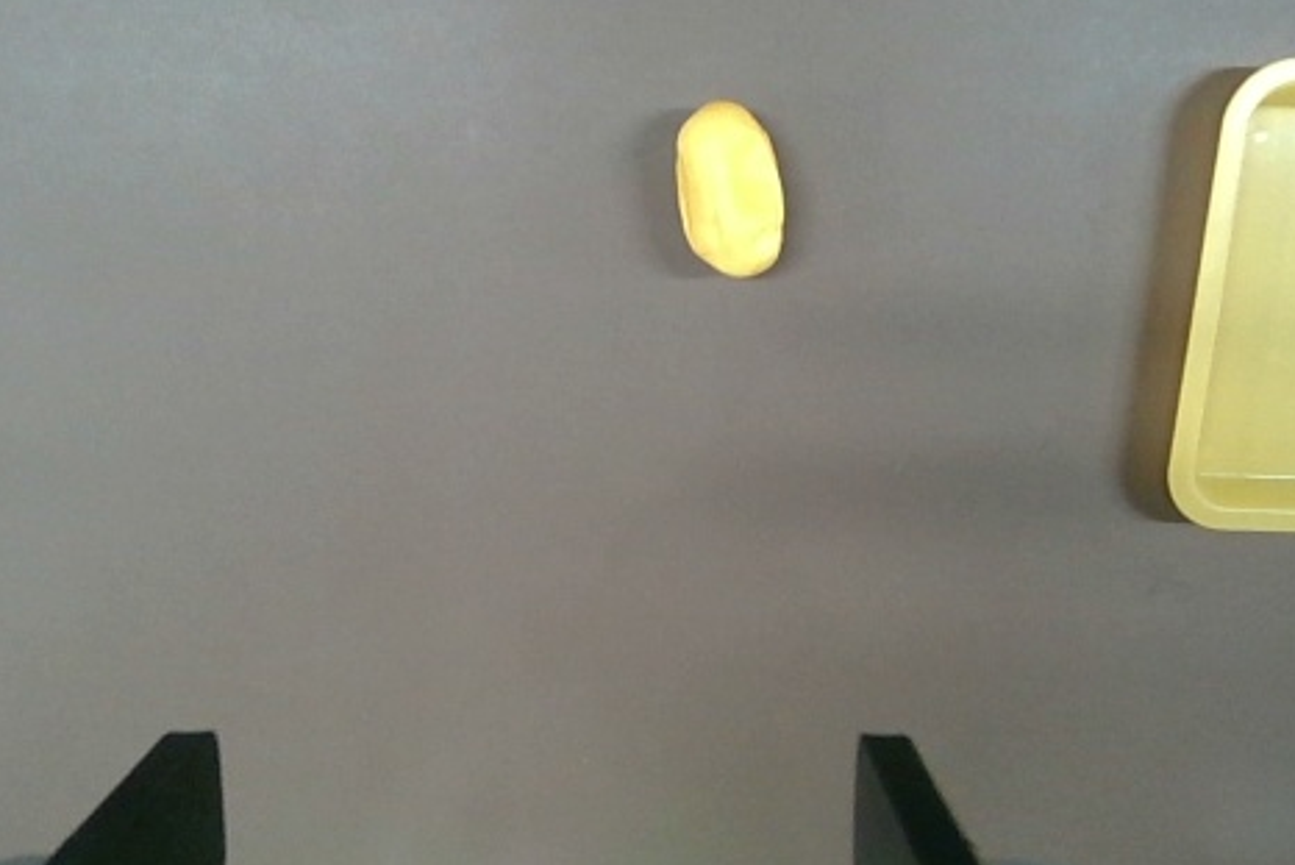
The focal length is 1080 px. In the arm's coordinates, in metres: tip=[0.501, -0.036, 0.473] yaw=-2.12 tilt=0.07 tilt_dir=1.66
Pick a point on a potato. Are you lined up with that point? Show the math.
Potato: pixel (729, 190)
Going straight down, the gripper lands at: (635, 401)
Offset right in the picture ≈ 0.051 m
Offset up in the picture ≈ 0.116 m
Picture right, in the arm's axes = (cos(yaw), sin(yaw)) = (cos(-2.12), sin(-2.12)) = (-0.522, -0.853)
Picture up, in the arm's axes = (-sin(yaw), cos(yaw)) = (0.853, -0.522)
Move = offset right · picture right + offset up · picture up = 0.051 · (-0.522, -0.853) + 0.116 · (0.853, -0.522) = (0.072, -0.104) m
Goal = tip + move = (0.501, -0.036) + (0.072, -0.104) = (0.573, -0.140) m
Length of the move = √(0.072² + (-0.104)²) = 0.126 m
Lined up (within 0.02 m)? 0.126 ≥ 0.02, so no
